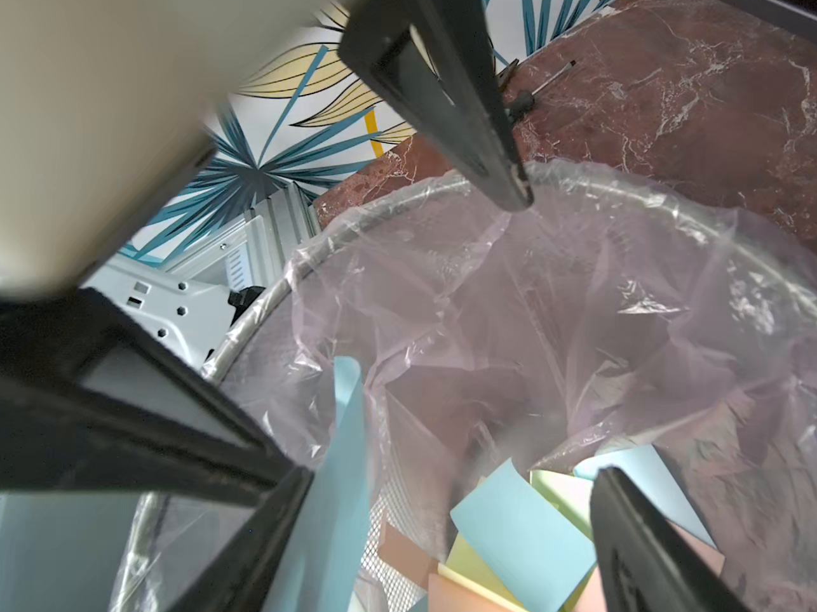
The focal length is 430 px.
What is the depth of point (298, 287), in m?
0.183
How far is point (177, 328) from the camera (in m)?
0.307
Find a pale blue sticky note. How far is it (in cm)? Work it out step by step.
Location: (528, 542)
Opposite edges: (493, 571), (556, 510)
Span in pixels = √((556 − 493)² + (571 − 510)²) = 88 px
Real span ≈ 4.9 cm
Depth = focal length × real span ÷ span in pixels = 430 × 4.9 ÷ 88 = 23.9 cm
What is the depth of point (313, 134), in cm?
62.8
